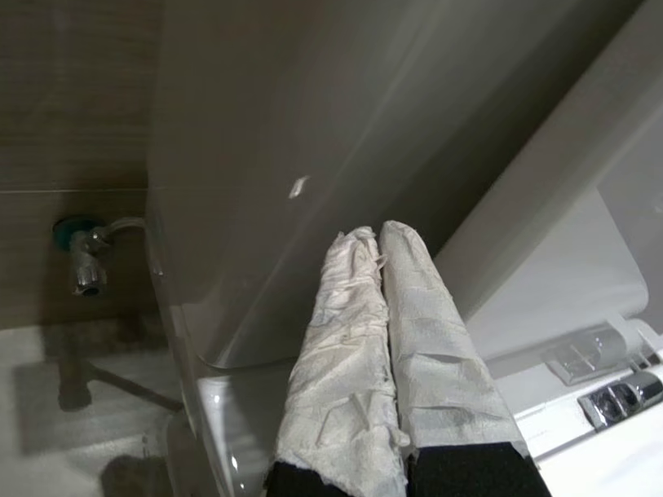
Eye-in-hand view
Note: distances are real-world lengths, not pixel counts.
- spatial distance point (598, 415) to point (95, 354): 59 cm
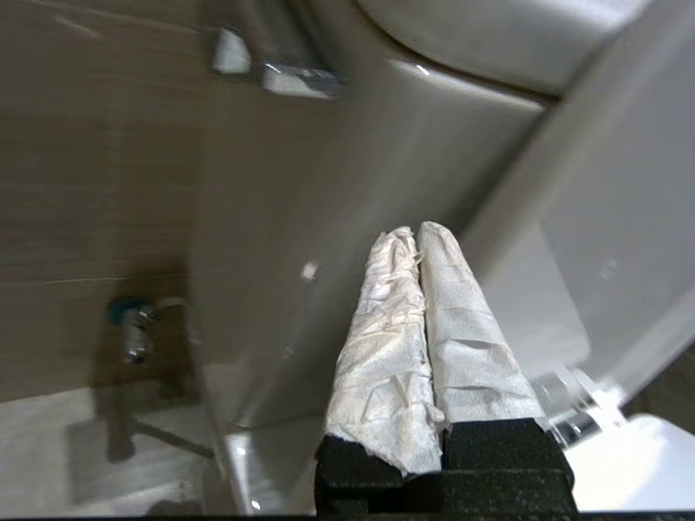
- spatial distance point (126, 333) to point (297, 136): 47 cm
